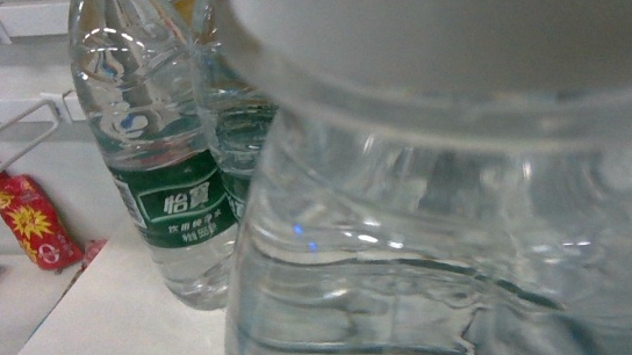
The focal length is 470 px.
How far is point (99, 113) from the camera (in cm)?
21.7
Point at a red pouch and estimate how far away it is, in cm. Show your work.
Pixel: (19, 200)
Edges: (1, 175), (66, 266)
Size in the image = √((66 - 1)² + (266 - 175)²) = 112 px
Physical size ≈ 15.4 cm
Depth = focal length · physical size / size in the image = 470 · 15.4 / 112 = 64.6 cm
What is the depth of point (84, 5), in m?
0.20
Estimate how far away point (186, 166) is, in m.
0.23
